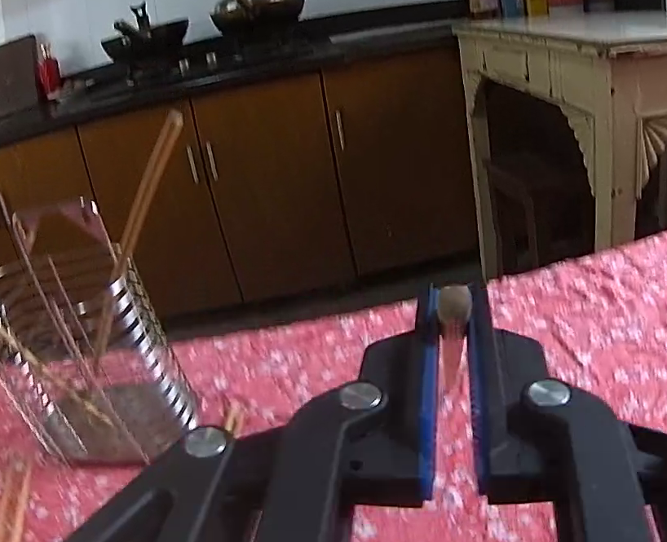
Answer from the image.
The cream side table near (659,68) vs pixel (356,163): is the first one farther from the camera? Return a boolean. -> False
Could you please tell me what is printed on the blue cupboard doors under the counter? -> The cupboard doors under the counter are actually brown, and they look plain with no print on them.
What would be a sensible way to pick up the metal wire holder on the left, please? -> Grip it steadily by its sides and keep it upright so the sticks inside don't tip out.
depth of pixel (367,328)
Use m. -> 0.40 m
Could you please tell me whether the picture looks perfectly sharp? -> No, the picture looks somewhat soft and blurry, especially around the metal holder on the left.
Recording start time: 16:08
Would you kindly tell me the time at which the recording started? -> 16:08
